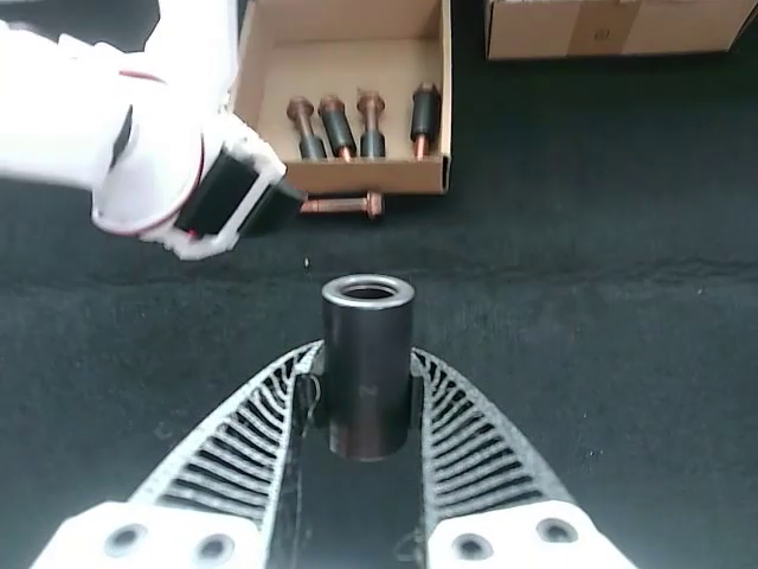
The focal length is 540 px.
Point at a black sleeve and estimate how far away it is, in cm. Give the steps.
Location: (368, 366)
Edge pixels: (364, 460), (368, 274)
Size in the image = √((368 − 364)² + (460 − 274)²) = 186 px
Real size ≈ 4.2 cm
Depth = focal length × real size / size in the image = 540 × 4.2 / 186 = 12.2 cm
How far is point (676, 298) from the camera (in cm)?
32.1
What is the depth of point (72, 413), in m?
0.343
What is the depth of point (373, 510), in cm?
29.0
